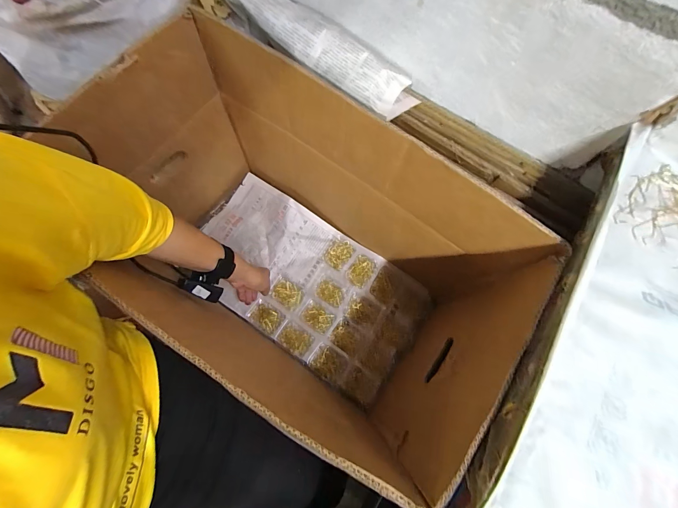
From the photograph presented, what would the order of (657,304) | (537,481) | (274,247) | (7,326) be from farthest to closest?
1. (274,247)
2. (657,304)
3. (537,481)
4. (7,326)

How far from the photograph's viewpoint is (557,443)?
0.271 m

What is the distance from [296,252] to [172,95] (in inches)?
15.84

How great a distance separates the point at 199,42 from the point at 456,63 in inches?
14.65

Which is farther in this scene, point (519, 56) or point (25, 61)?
point (25, 61)

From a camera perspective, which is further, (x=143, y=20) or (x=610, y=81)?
(x=143, y=20)

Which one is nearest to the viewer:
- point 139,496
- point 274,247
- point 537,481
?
point 537,481

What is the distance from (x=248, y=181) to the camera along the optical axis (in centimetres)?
78.9

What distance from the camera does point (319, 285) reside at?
0.744 m

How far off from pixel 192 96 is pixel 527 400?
612mm

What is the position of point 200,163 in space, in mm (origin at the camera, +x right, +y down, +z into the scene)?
(-276, -180, 612)

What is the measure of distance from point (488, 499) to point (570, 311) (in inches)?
7.56

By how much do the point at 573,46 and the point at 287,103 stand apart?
0.363 metres

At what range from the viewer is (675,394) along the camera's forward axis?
0.940ft

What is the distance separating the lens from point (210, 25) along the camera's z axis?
421mm

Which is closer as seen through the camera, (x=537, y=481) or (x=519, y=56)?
(x=537, y=481)

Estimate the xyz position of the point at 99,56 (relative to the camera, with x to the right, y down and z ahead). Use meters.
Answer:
(-0.337, -0.278, 0.434)

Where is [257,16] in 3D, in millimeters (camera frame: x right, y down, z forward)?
(-119, -348, 451)

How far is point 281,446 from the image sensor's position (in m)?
0.492

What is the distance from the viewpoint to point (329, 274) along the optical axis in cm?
75.4

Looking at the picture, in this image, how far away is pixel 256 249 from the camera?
74.6cm

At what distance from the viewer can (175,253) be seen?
443 millimetres

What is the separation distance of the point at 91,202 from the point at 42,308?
99 millimetres
